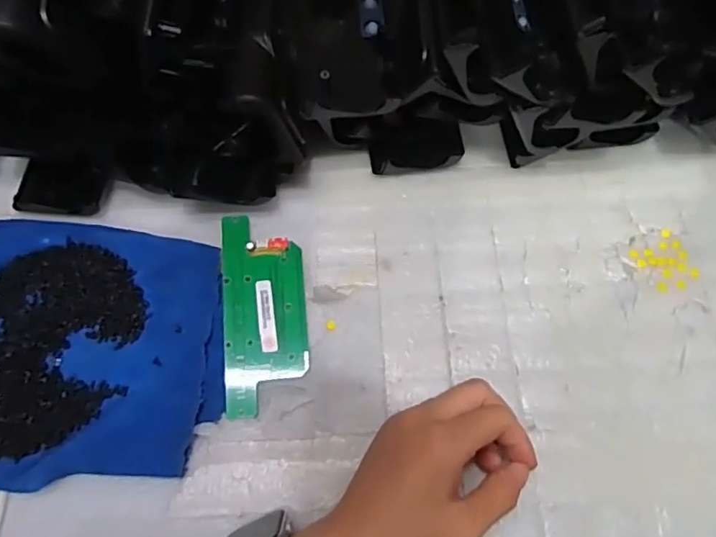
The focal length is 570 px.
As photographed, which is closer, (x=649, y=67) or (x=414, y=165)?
(x=649, y=67)

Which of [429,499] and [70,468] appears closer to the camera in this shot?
[429,499]

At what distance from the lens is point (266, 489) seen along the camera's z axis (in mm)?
341

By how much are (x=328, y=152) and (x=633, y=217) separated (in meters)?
0.232

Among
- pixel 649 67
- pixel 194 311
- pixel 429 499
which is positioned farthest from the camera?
pixel 194 311

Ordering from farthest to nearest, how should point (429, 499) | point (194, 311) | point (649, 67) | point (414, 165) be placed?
point (414, 165), point (194, 311), point (649, 67), point (429, 499)

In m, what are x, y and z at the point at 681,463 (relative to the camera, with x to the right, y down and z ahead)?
(0.200, 0.120, 0.345)

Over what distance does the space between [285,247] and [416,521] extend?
19.9 cm

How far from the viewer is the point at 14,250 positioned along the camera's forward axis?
401mm

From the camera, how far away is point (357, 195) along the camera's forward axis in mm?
424

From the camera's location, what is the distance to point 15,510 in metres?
0.342

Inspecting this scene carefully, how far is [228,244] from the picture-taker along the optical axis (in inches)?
15.77

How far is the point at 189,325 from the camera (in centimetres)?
38.0

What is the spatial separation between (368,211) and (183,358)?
0.163 metres

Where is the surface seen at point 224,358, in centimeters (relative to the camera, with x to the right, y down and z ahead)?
(-8.5, 5.8, 37.1)

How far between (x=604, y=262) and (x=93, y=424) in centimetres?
35.4

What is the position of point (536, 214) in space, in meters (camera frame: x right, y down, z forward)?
(0.131, -0.040, 0.415)

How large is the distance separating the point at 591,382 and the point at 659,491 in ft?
0.240

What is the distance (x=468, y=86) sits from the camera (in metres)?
0.369

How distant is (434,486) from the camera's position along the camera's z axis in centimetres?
28.4

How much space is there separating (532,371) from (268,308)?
180 mm

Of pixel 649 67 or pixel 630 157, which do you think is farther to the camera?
pixel 630 157

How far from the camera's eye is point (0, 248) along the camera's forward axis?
40.0 centimetres
